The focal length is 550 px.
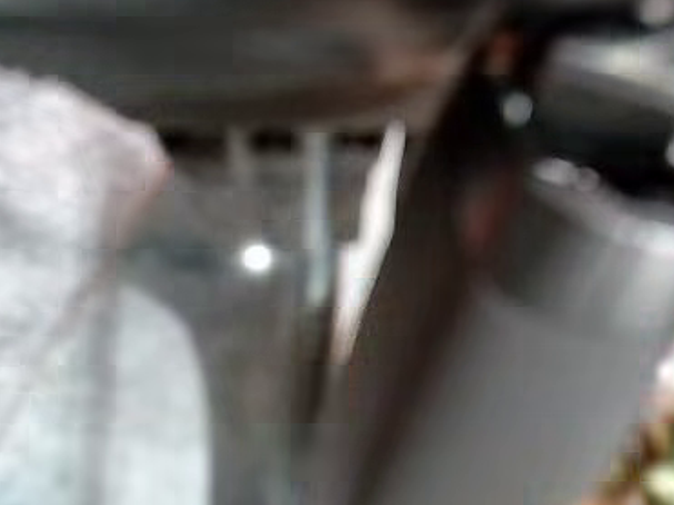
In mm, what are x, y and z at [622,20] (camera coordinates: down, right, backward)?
(-19, 24, -50)

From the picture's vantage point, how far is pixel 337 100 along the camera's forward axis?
0.06 m

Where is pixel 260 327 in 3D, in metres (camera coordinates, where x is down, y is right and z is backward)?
(0.027, -0.027, -0.190)

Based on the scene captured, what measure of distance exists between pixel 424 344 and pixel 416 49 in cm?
3.1

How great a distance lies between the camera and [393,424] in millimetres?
68

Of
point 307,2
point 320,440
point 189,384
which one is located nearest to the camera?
point 307,2

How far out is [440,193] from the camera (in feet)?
0.20

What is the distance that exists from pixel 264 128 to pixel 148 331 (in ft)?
0.44

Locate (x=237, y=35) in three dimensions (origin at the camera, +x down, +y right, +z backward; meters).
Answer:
(-0.019, -0.009, -0.050)

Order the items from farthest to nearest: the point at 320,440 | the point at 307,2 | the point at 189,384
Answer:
the point at 189,384, the point at 320,440, the point at 307,2

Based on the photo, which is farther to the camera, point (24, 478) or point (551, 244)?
point (24, 478)

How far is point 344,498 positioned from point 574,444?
0.116 feet

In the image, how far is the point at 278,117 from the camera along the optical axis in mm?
63

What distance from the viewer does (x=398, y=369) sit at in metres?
0.07

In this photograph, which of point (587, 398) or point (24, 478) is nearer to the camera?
point (587, 398)

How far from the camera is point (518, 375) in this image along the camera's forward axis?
0.06m

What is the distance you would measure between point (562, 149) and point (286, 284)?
145 millimetres

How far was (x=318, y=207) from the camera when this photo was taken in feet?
0.45

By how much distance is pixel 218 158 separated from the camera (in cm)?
9.4

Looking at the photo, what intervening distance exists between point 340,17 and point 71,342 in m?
0.17

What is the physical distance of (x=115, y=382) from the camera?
0.18 metres

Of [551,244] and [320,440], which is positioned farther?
[320,440]
